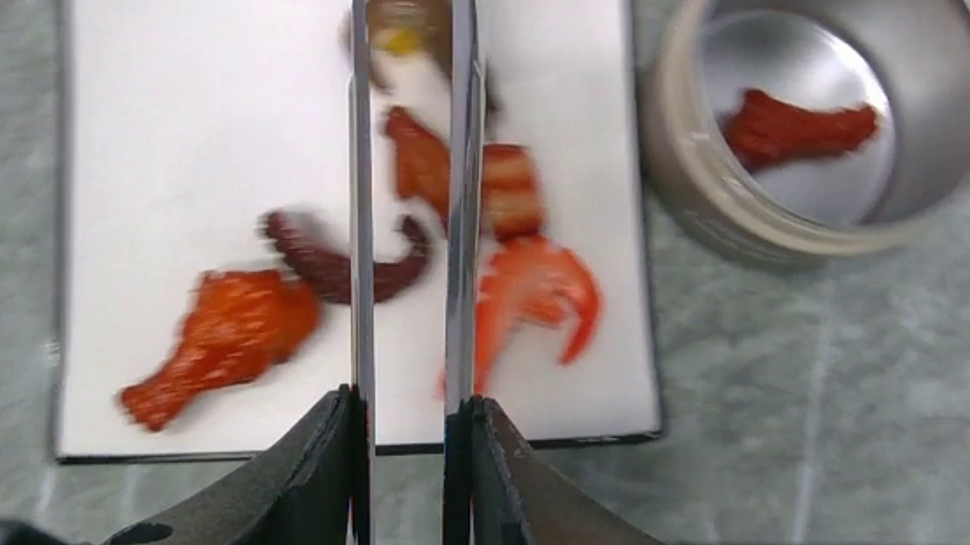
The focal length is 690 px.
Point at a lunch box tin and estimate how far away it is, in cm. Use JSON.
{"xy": [834, 16], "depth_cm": 27.1}
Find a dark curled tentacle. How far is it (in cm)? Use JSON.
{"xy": [295, 235], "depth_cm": 23.9}
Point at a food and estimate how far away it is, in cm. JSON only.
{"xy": [770, 132], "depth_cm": 25.8}
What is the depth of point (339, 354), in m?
0.252
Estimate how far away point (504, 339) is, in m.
0.250
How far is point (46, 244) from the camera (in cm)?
26.0
